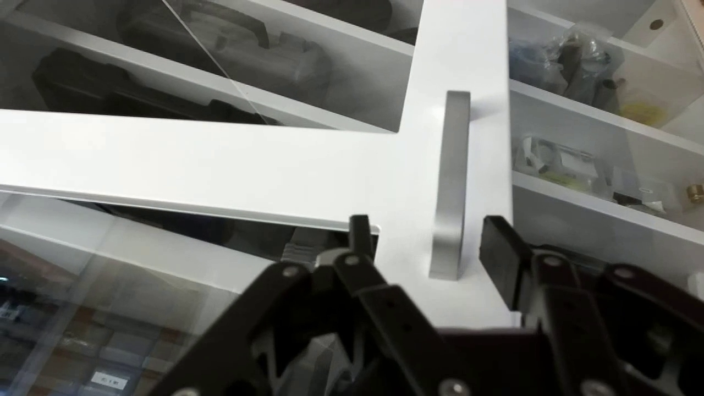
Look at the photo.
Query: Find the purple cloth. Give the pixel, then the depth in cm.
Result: I'd need a view that shows the purple cloth, and this one doesn't.
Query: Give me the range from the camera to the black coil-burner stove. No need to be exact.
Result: This photo doesn't show any black coil-burner stove.
